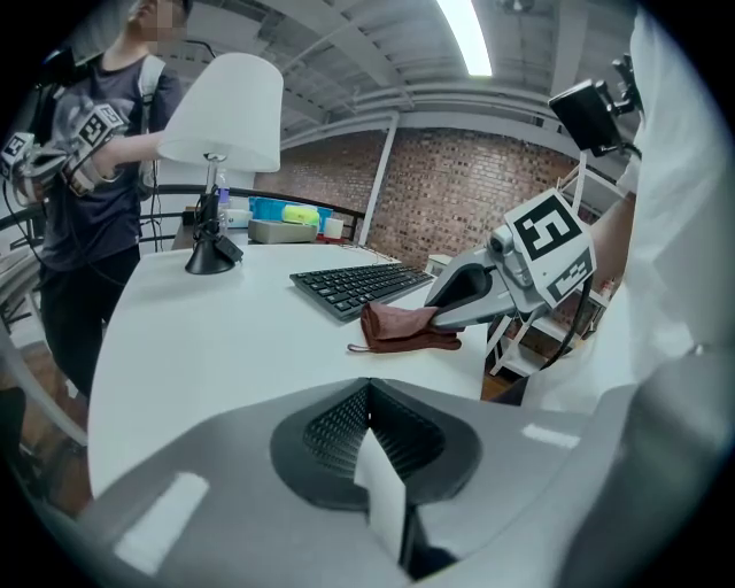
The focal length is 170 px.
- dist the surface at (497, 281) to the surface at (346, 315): 18.1 centimetres
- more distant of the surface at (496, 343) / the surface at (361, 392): The surface at (496, 343)
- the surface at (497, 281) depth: 16.4 centimetres
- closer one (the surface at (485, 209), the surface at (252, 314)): The surface at (252, 314)
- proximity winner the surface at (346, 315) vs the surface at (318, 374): The surface at (318, 374)
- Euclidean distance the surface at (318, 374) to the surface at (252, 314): 11.7 centimetres
